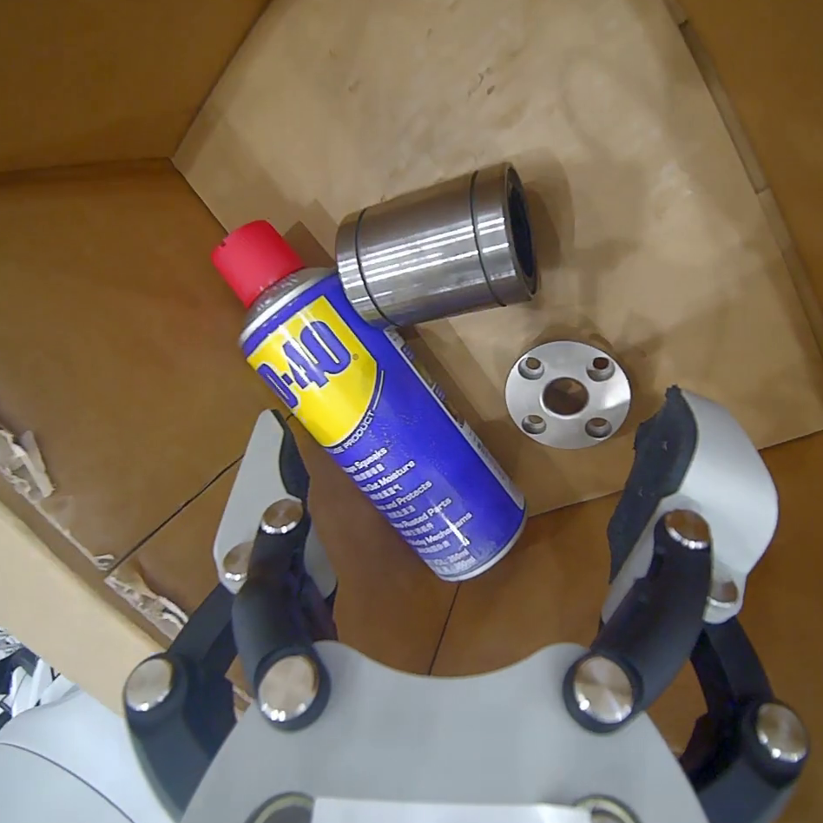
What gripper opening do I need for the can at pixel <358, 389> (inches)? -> 2.3
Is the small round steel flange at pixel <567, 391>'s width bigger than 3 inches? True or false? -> False.
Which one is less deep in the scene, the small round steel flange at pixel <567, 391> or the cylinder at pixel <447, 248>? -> cylinder
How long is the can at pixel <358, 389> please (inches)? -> 7.5
